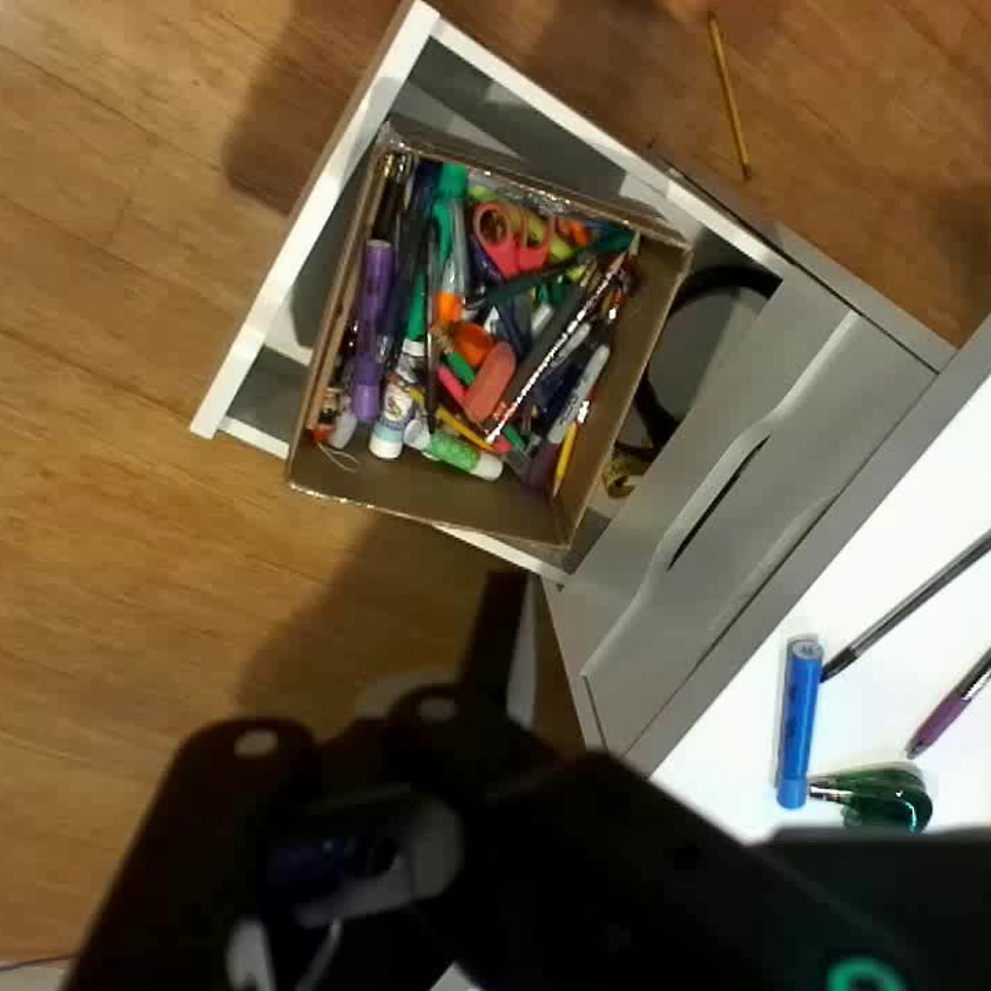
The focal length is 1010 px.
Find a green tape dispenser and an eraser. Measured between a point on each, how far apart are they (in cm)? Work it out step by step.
Green tape dispenser: pixel (882, 796), depth ≈ 62.1 cm
Eraser: pixel (490, 384), depth ≈ 69.0 cm
Offset in the image plane ≈ 36.1 cm
Depth offset = 69.0 − 62.1 = 6.9 cm
Straight-line distance = √(offset in the image plane² + depth offset²) = √(36.1² + 6.9²) = 36.8 cm
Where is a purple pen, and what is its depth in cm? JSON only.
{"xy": [983, 672], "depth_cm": 60.0}
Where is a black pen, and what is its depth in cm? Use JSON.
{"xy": [924, 596], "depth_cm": 56.5}
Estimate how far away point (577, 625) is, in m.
0.782
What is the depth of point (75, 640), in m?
1.303
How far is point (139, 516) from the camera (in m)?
1.240
